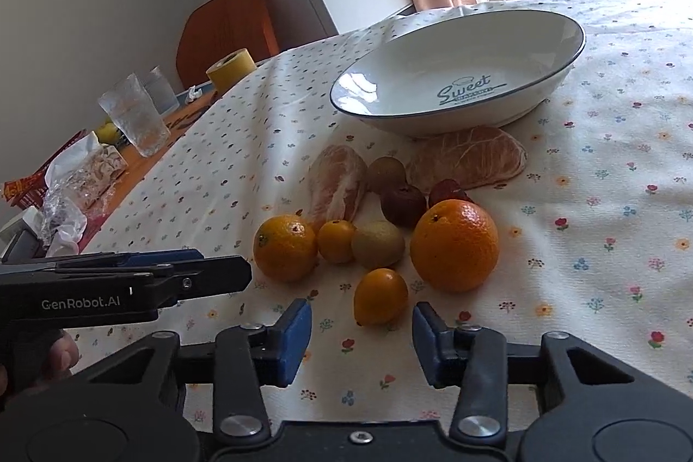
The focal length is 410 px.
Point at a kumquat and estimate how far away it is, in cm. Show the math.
Location: (381, 296)
Endpoints: (381, 268), (381, 325)
Span in pixels = 325 - 268 = 57 px
True span ≈ 2.7 cm
Distance = focal length · true span / span in pixels = 410 · 2.7 / 57 = 19.4 cm
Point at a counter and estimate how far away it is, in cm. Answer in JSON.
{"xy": [648, 200], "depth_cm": 17.2}
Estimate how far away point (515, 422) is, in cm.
12.3
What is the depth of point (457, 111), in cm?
21.9
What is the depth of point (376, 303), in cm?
18.4
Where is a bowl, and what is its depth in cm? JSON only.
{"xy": [458, 69], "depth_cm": 34.4}
